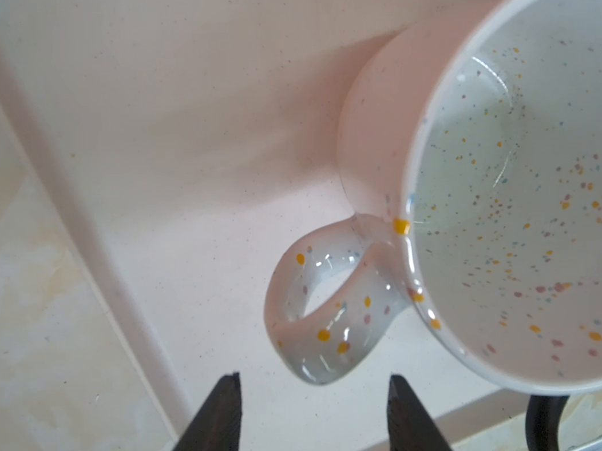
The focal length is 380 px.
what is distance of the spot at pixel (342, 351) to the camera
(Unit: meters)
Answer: 0.091m
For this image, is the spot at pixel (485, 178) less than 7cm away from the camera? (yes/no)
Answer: no
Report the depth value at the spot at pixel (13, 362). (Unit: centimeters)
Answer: 18.5cm
